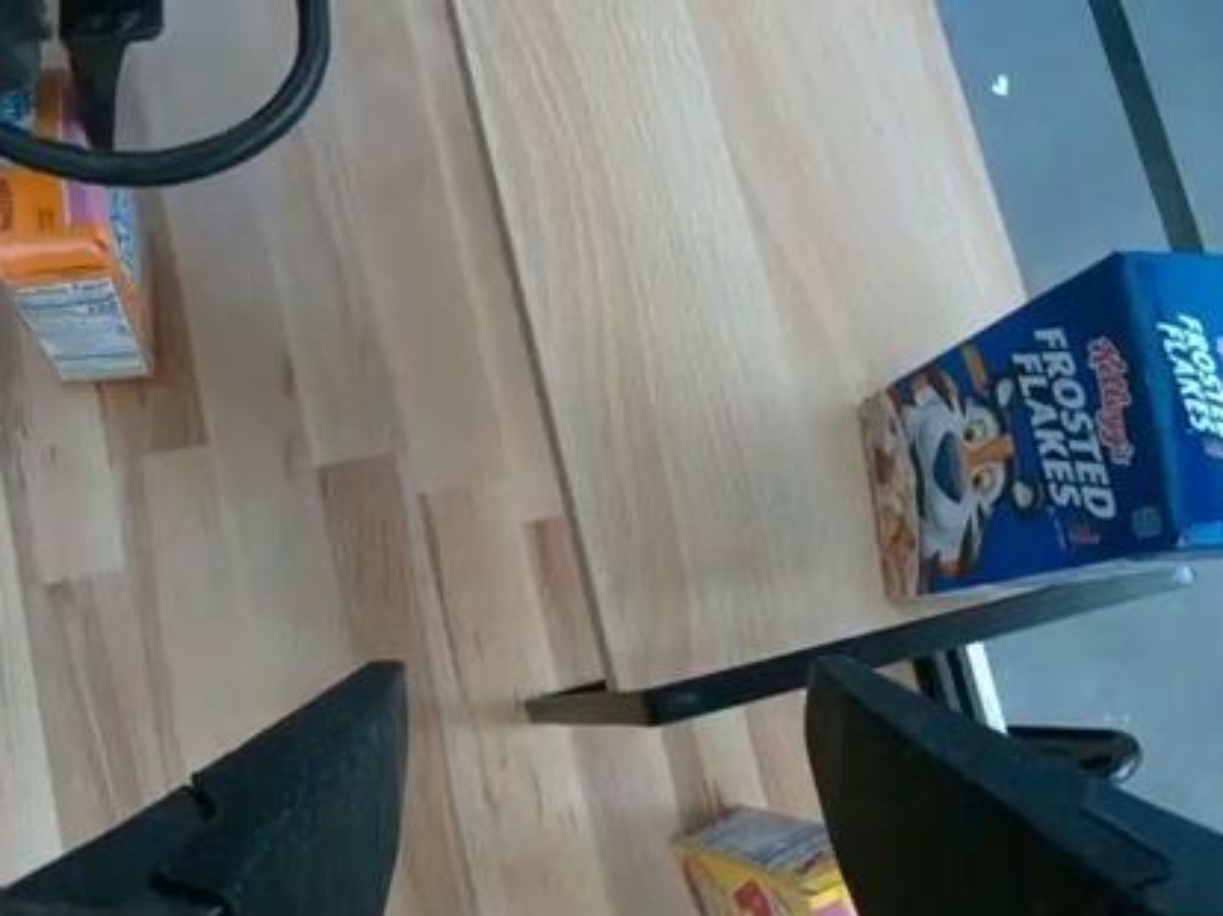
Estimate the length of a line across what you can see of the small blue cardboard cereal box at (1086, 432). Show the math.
Actual size ≈ 7.3 cm
Opposite edges: (1065, 283), (1106, 564)
Size in the image = √((1106 − 1065)² + (564 − 283)²) = 284 px
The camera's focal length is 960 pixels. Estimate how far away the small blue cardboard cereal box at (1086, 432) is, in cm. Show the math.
Depth = focal length × actual size ÷ size in the image = 960 × 7.3 ÷ 284 = 24.7 cm
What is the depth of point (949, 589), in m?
0.299
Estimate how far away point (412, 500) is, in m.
0.453
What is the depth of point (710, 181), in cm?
34.6
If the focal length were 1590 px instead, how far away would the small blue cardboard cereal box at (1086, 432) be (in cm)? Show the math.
Depth = focal length × actual size ÷ size in the image = 1590 × 7.3 ÷ 284 = 40.9 cm
